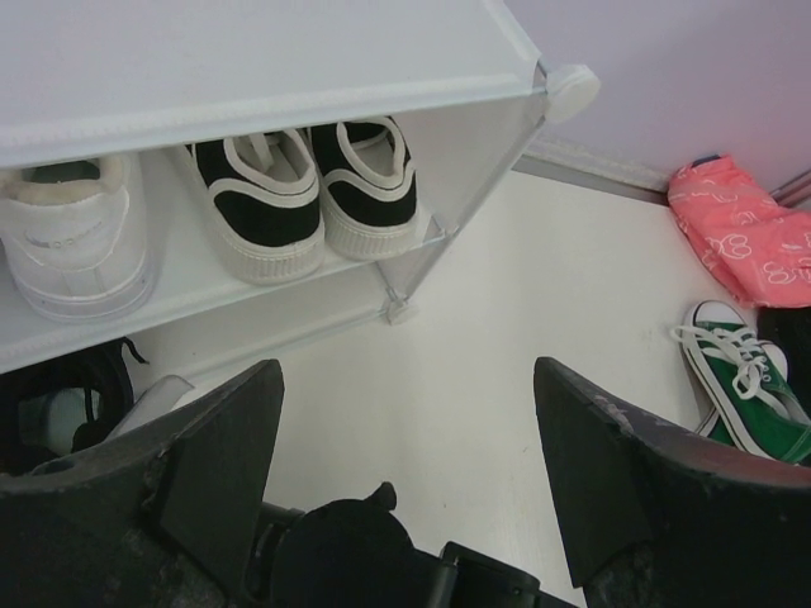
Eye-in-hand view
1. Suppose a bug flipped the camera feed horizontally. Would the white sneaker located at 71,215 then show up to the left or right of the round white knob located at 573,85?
Right
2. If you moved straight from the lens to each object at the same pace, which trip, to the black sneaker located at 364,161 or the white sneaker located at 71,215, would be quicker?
The white sneaker
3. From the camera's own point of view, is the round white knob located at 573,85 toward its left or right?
Right
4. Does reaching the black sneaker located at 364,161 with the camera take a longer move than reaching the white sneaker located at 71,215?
Yes
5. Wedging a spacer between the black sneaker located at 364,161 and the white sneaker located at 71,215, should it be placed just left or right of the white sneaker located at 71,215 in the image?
Right
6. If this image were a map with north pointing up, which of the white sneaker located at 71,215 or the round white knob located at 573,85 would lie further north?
The round white knob
